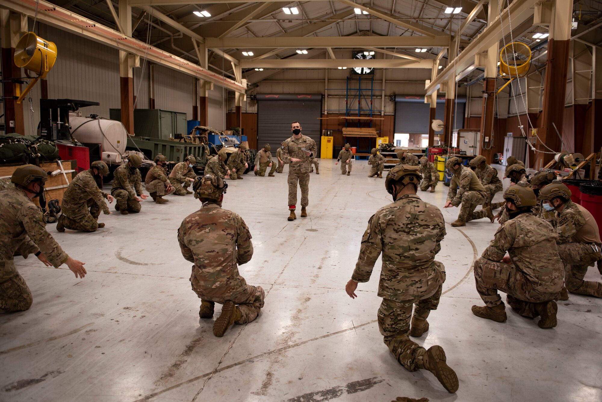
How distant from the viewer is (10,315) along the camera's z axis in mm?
3516

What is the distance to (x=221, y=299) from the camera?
3.29 m

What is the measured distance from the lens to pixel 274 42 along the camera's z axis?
19438 millimetres

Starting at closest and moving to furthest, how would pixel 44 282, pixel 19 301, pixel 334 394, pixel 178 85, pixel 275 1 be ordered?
pixel 334 394
pixel 19 301
pixel 44 282
pixel 275 1
pixel 178 85

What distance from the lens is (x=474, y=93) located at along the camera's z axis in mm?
29031

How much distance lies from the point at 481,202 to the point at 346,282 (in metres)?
4.36

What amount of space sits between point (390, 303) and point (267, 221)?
4.92 metres

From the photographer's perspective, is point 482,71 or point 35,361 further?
point 482,71

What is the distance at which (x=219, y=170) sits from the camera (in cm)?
1297

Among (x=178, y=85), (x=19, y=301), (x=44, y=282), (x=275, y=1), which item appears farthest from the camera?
(x=178, y=85)

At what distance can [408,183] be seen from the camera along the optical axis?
286 centimetres

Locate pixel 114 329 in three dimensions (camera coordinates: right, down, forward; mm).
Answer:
(-1521, 1046, 3305)

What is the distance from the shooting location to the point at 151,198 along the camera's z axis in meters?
10.2

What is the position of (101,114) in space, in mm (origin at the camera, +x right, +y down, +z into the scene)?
(-8422, -3636, 17109)

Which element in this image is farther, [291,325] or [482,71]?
[482,71]

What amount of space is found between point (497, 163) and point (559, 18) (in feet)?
66.5

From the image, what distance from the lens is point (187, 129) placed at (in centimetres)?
2231

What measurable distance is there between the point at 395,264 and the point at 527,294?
1417mm

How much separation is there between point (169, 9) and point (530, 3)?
13675 mm

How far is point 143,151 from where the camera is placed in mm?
13562

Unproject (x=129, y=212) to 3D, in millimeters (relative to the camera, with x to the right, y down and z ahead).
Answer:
(-3474, 237, 8195)

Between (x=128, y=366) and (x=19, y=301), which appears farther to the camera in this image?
(x=19, y=301)

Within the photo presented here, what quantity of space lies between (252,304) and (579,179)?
5.90 meters
